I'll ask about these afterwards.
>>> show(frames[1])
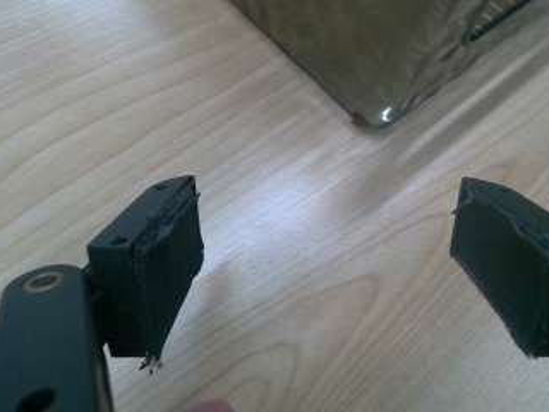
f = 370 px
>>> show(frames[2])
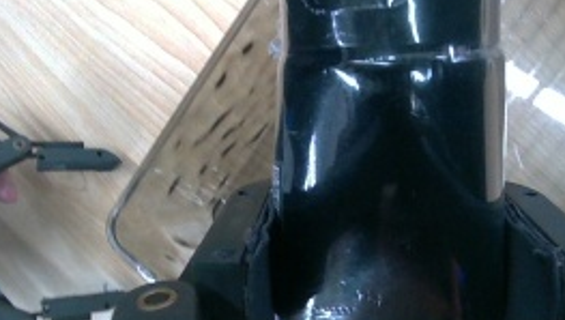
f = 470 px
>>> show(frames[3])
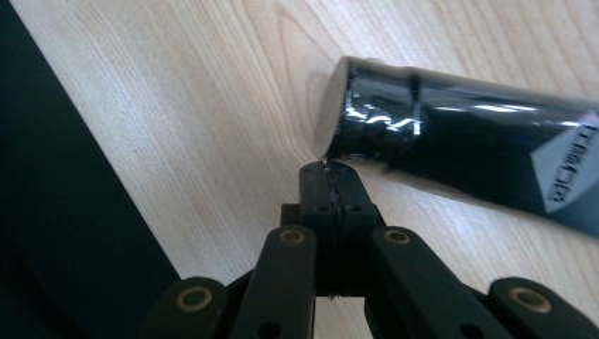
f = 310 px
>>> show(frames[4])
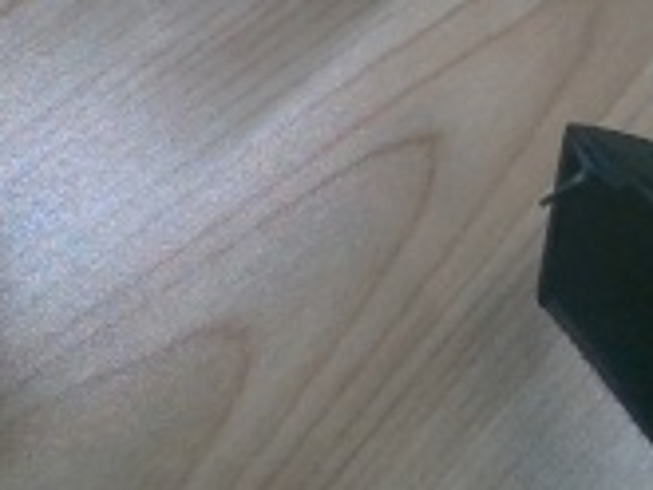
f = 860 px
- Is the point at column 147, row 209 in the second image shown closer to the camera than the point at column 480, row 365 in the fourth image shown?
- No.
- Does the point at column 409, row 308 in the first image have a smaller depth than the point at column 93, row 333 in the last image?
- No.
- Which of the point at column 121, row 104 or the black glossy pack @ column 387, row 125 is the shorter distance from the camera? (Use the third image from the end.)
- The black glossy pack @ column 387, row 125.
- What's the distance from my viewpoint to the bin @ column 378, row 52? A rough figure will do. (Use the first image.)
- 5 inches.
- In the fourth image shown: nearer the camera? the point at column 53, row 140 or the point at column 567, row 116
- The point at column 53, row 140.
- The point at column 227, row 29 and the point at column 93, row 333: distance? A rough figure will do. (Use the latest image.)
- 2 inches.
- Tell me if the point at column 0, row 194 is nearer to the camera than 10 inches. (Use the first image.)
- Yes.
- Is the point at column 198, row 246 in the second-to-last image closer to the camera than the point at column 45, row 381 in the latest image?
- No.
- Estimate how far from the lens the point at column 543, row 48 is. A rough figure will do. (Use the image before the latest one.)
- 5 inches.
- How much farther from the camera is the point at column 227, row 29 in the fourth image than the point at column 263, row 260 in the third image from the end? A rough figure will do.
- 2 inches.
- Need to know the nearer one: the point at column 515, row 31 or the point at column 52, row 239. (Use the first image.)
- The point at column 52, row 239.
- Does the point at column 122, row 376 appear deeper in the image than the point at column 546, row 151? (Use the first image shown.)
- No.
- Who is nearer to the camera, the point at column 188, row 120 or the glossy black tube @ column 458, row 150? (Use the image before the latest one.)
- The glossy black tube @ column 458, row 150.
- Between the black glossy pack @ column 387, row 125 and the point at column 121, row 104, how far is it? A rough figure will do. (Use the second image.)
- 10 inches.
